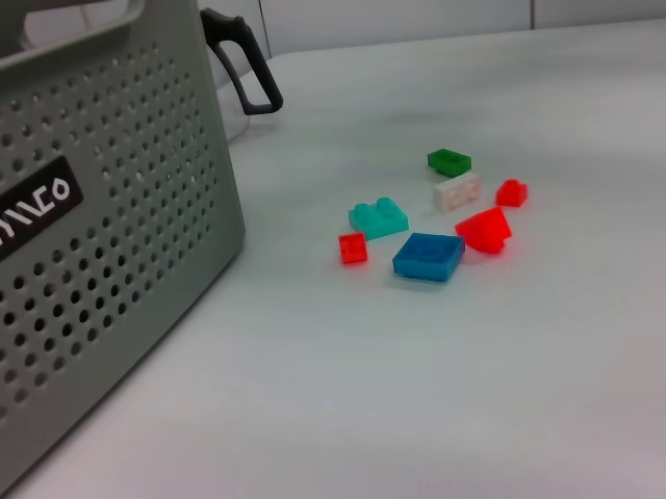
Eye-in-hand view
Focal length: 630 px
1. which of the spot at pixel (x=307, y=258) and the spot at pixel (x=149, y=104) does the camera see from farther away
spot at pixel (x=307, y=258)
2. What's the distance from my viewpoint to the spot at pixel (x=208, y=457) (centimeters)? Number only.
26.4
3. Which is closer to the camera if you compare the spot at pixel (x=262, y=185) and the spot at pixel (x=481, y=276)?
spot at pixel (x=481, y=276)
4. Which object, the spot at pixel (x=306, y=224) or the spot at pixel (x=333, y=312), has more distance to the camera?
spot at pixel (x=306, y=224)
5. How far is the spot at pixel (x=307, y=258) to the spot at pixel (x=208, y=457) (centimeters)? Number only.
15.9
